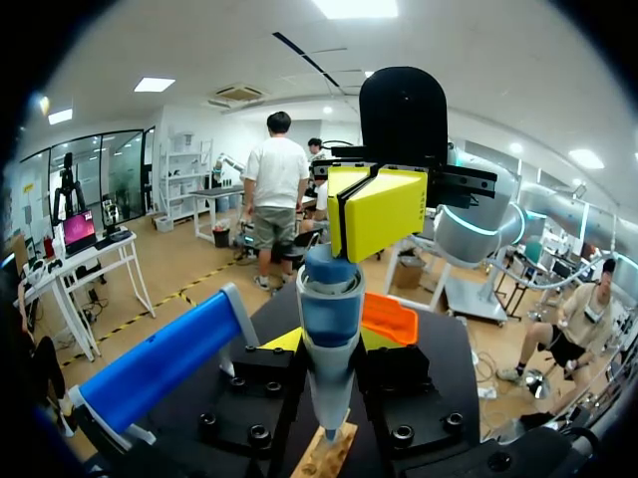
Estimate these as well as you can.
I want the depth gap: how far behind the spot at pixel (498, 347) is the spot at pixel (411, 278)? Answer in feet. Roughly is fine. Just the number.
3
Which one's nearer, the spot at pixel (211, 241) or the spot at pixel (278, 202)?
spot at pixel (278, 202)
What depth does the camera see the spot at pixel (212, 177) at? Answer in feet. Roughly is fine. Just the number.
14
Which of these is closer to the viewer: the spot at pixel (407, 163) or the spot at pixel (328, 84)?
spot at pixel (407, 163)
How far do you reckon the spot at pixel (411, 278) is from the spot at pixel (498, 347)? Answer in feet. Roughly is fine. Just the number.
4
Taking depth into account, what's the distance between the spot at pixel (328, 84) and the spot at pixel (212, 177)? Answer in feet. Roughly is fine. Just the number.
11
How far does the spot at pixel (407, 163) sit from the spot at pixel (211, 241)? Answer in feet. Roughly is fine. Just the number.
11
